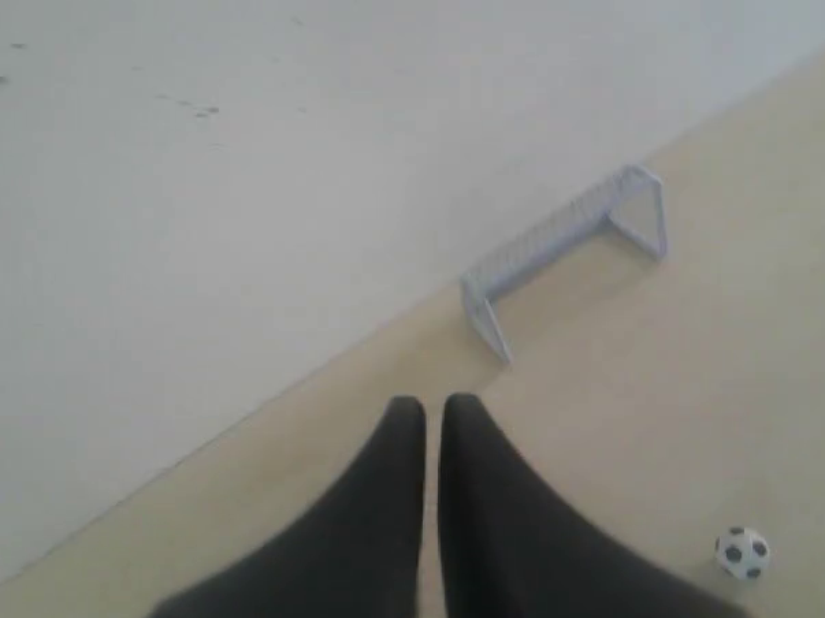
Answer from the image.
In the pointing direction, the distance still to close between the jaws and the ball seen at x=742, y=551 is 27 centimetres.
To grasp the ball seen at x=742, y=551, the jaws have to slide right.
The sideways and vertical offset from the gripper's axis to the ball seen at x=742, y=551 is 21 centimetres to the right and 25 centimetres down.
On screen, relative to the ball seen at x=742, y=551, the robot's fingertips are higher.
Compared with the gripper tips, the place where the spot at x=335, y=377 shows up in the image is higher.
